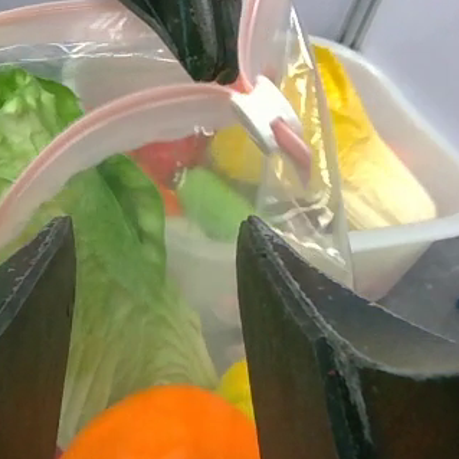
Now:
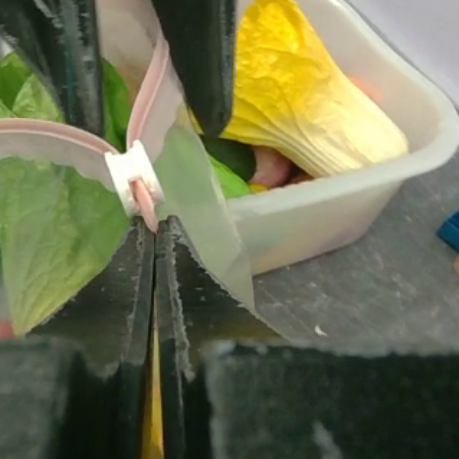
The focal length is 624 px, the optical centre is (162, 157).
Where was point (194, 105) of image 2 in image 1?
moved
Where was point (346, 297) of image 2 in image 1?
hidden
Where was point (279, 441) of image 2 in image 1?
on the gripper
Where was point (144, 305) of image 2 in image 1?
on the gripper
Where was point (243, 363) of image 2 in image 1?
on the gripper
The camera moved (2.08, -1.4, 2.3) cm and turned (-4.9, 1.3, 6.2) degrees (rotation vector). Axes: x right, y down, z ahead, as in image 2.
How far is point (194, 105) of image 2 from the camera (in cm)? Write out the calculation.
Same point in image 1: it moved, so can't triangulate
Estimated depth ≈ 20.6 cm
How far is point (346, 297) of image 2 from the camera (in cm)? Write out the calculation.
Same point in image 1: hidden, so can't triangulate
Estimated depth ≈ 54.4 cm
